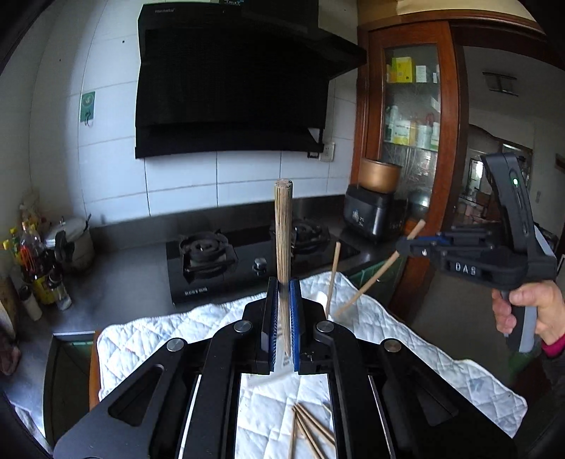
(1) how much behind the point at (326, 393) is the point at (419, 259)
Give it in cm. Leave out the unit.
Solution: 70.9
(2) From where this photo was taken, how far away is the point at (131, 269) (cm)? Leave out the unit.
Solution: 66.7
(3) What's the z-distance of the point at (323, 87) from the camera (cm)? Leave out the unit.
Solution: 94.4
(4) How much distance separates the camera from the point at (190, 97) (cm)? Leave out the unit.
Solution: 68.4
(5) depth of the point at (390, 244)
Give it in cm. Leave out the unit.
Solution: 100.5
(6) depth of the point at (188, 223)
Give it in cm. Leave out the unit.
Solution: 94.3
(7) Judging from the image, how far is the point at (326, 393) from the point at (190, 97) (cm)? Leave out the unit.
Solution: 101.0
